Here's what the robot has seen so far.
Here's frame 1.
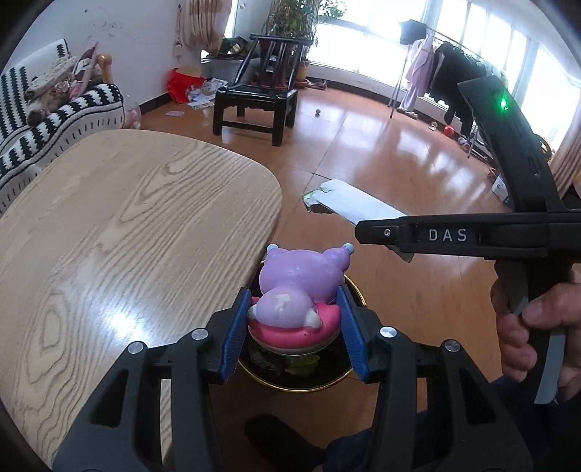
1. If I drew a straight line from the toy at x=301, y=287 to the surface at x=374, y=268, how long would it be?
68 centimeters.
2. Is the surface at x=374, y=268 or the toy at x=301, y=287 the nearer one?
The toy at x=301, y=287.
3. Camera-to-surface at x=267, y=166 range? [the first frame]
103 centimeters.
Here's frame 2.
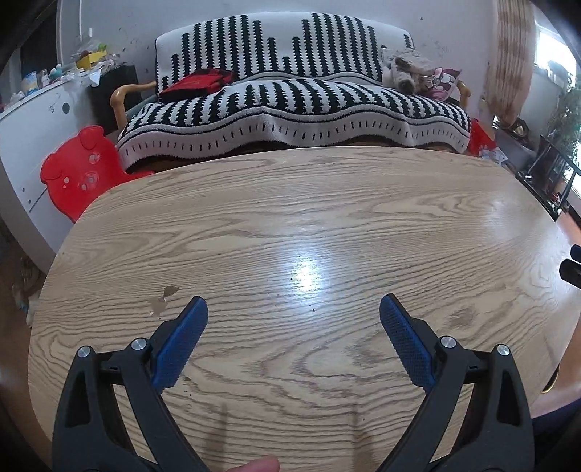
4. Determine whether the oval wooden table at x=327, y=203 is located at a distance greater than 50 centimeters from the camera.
No.
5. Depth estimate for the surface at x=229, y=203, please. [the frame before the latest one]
22 centimeters.
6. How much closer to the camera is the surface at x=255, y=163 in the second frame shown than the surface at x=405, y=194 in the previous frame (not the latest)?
68 centimeters.
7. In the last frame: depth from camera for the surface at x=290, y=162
38 centimeters.
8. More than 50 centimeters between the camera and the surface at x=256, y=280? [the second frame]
No.
